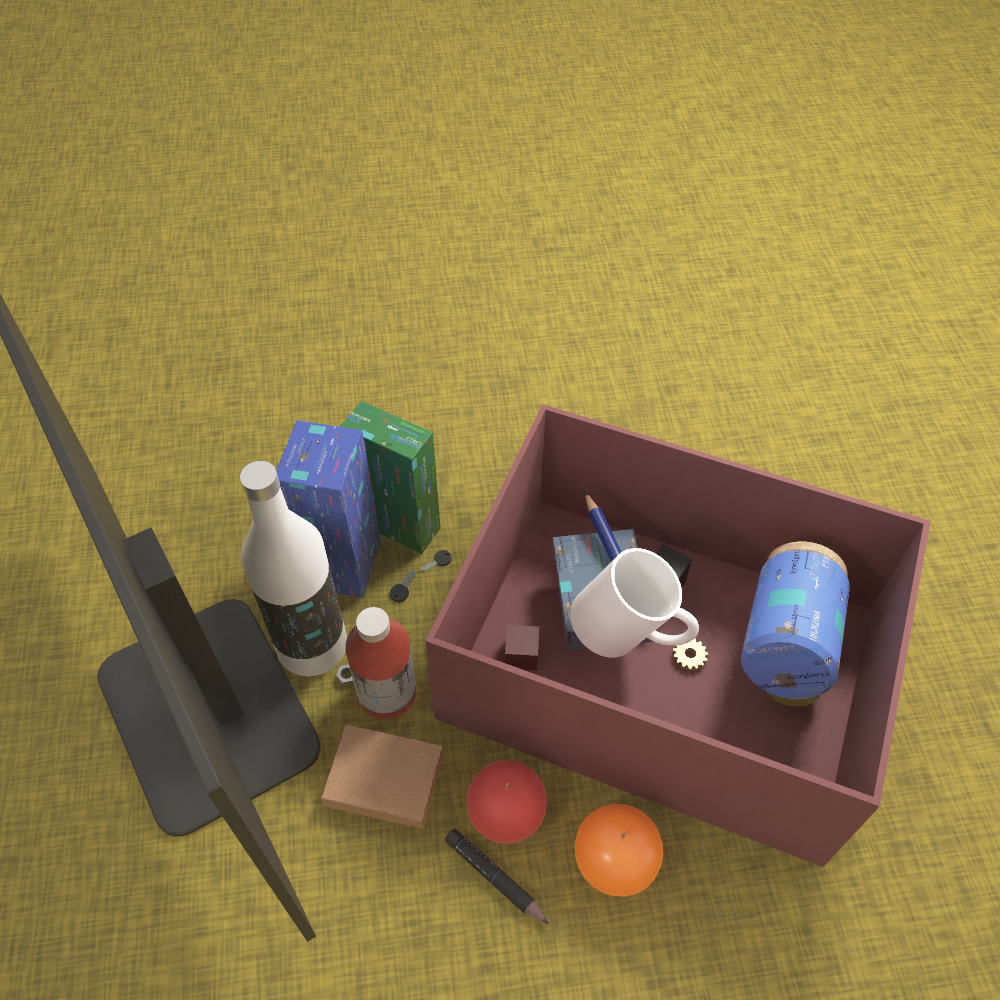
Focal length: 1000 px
Question: Which is the far one, the bottle near (381, 664) or the point at (867, 479)?
Answer: The point at (867, 479)

Question: Tell me the distance between the point at (249, 716) and the marker near (602, 529).
Answer: 409mm

Question: Compute the depth of the point at (485, 332) in camera coordinates.
Answer: 1352mm

Question: Report the depth value at the marker near (602, 529).
Answer: 1041mm

Question: Would the key near (438, 560) be more than 2100mm from the camera in this shot? Answer yes or no.
Answer: No

